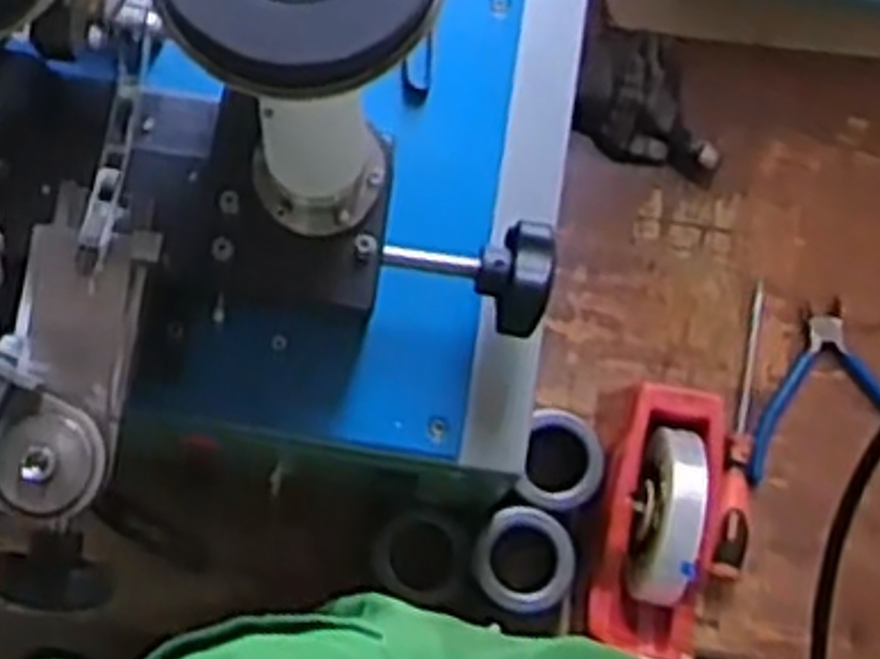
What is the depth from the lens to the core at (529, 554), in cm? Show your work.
Edge pixels: (525, 505), (525, 617)
Real span across the line of sight ≈ 7.6 cm
Apparent span = 617 - 505 = 112 px
Focal length ≈ 1300 px
Depth = focal length * real span / apparent span = 1300 * 7.6 / 112 = 88.2 cm
